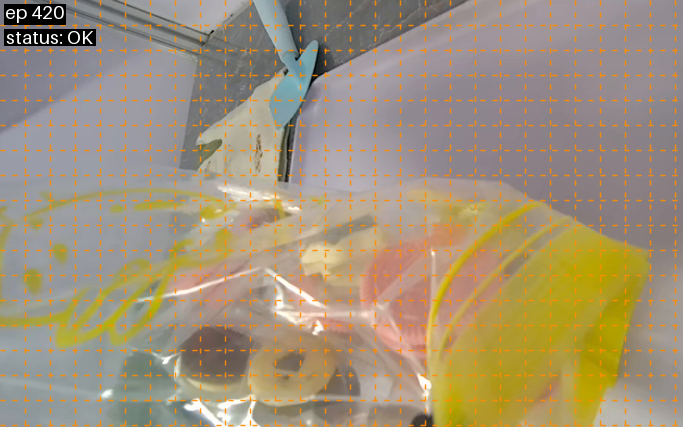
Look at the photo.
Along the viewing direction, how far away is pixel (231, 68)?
About 0.615 metres
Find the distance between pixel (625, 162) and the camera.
About 0.163 metres
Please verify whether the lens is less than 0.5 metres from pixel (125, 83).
No
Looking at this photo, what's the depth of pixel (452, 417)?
About 0.081 metres
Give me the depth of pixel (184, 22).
About 0.752 metres
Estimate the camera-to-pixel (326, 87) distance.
About 0.364 metres
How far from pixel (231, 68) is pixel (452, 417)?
About 0.593 metres
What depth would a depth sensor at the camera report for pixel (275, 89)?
About 0.447 metres
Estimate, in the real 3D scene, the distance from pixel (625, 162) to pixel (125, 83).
About 0.753 metres
